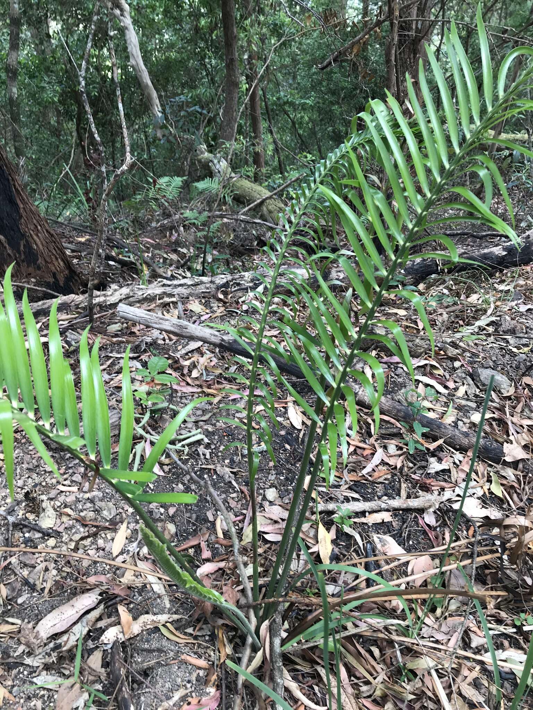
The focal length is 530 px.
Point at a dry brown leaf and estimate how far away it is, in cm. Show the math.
Position in the image: (67, 614)
Opposite edges: (36, 633), (100, 591)
Size in pixels = sqrt((100 - 36)^2 + (633 - 591)^2) = 77 px
Actual size: about 15.5 cm
Distance = focal length * actual size / size in pixels = 530 * 15.5 / 77 = 106.7 cm
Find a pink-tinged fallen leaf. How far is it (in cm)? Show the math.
Position in the image: (136, 627)
Opposite edges: (98, 642), (178, 614)
Size in pixels = sqrt((178 - 98)^2 + (642 - 614)^2) = 85 px
Actual size: about 17.1 cm
Distance = focal length * actual size / size in pixels = 530 * 17.1 / 85 = 106.6 cm
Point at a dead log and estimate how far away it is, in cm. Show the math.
Position in the image: (361, 397)
Opposite edges: (119, 306), (503, 453)
Size in pixels = sqrt((503 - 119)^2 + (453 - 306)^2) = 411 px
Actual size: about 129.1 cm
Distance = focal length * actual size / size in pixels = 530 * 129.1 / 411 = 166.5 cm
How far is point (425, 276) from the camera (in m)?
2.409
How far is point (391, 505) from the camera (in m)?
1.395
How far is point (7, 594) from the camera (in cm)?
109.9
